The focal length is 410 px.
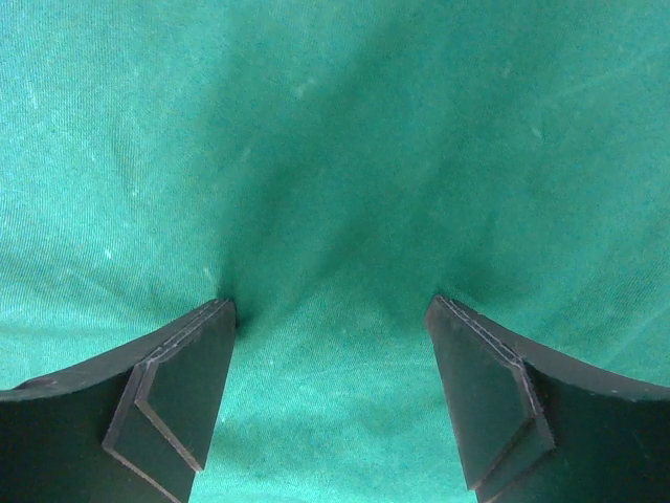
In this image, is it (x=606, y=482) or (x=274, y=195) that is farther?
(x=274, y=195)

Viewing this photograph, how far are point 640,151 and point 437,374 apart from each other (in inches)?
3.78

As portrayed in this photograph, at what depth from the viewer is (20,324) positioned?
14.3 cm

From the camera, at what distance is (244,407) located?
0.160m

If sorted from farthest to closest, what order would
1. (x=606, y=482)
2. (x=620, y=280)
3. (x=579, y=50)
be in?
(x=620, y=280) → (x=579, y=50) → (x=606, y=482)

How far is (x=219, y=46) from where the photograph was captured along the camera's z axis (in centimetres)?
10.7

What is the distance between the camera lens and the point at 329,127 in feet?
0.383

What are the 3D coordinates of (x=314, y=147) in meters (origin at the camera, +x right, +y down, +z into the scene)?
(-0.005, -0.030, 0.119)

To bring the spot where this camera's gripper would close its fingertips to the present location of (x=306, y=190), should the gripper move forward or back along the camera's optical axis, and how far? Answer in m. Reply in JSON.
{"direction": "back", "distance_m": 0.026}

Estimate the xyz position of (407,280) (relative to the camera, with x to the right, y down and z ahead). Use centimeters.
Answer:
(2.5, 1.0, 13.5)

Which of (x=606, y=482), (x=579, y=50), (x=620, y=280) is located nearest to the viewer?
(x=606, y=482)

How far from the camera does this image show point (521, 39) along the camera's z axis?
0.107m

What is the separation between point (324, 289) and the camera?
13.6 cm

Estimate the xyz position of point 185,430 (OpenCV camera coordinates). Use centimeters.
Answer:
(-3.6, 4.4, 10.1)

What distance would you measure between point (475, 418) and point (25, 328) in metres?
0.151

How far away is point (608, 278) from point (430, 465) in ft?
0.338

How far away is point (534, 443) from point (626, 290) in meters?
0.086

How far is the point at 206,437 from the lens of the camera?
0.118 m

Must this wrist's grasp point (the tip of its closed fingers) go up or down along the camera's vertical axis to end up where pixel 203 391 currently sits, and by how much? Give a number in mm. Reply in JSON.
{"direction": "down", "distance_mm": 21}

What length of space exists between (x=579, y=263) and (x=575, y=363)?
0.057 metres

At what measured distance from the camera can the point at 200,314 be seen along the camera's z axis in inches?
4.72

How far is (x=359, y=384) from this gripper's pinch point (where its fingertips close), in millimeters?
34

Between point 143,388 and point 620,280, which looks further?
point 620,280

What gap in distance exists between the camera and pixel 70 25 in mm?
105

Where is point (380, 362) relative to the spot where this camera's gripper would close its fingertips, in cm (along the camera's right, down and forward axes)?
(2.0, 2.2, 0.0)

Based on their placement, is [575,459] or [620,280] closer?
[575,459]
